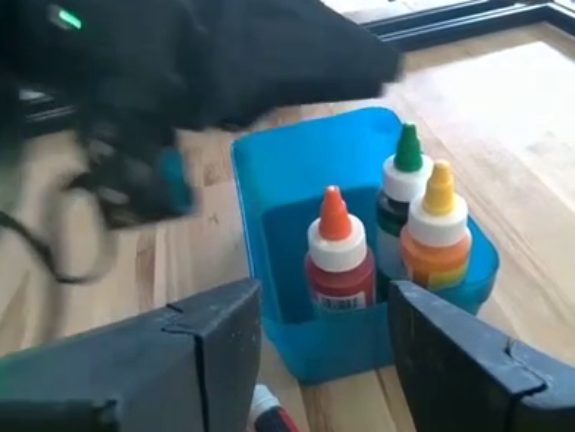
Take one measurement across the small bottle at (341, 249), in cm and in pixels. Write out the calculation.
Physical size ≈ 2.8 cm
Opposite edges: (308, 249), (368, 249)
Size in pixels = 368 - 308 = 60 px
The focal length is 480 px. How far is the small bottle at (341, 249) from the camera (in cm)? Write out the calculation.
Distance from the camera = focal length × physical size / size in pixels = 480 × 2.8 / 60 = 22.4 cm
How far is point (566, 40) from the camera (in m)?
0.547
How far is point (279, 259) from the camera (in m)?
0.356
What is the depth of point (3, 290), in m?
0.373
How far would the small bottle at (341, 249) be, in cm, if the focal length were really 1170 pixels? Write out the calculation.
Distance from the camera = focal length × physical size / size in pixels = 1170 × 2.8 / 60 = 54.6 cm
